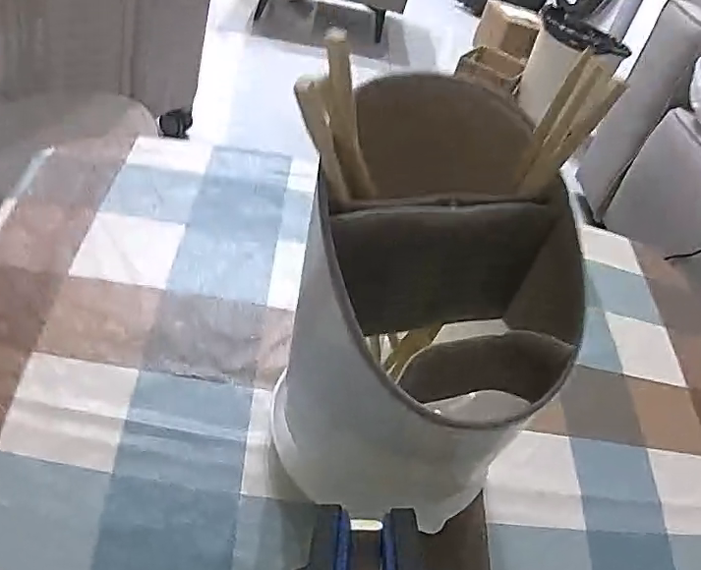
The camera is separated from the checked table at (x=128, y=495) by 26 centimetres.
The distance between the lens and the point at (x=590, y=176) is 121 centimetres.
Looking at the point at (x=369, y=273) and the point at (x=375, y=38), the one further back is the point at (x=375, y=38).
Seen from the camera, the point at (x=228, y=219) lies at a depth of 41 centimetres.
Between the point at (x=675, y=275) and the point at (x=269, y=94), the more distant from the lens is the point at (x=269, y=94).
